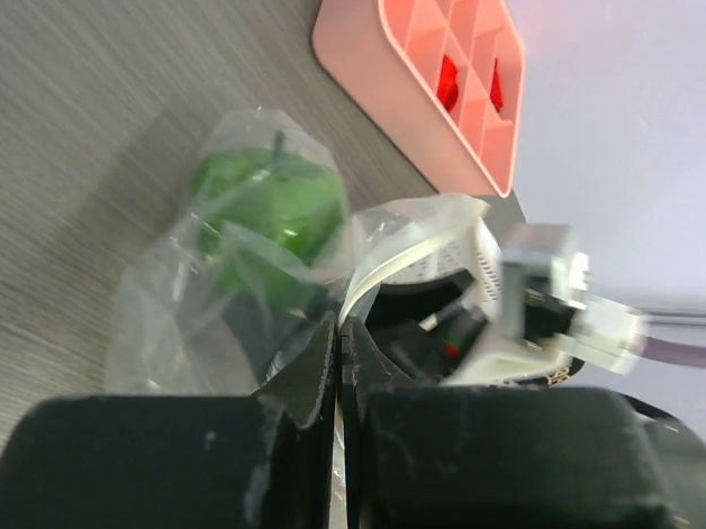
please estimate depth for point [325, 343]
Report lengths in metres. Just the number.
0.114
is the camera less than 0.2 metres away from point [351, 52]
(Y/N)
N
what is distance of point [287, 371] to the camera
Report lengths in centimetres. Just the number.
9.5
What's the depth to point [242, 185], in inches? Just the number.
9.1
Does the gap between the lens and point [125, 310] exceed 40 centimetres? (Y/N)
N
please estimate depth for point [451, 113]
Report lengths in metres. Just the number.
0.488
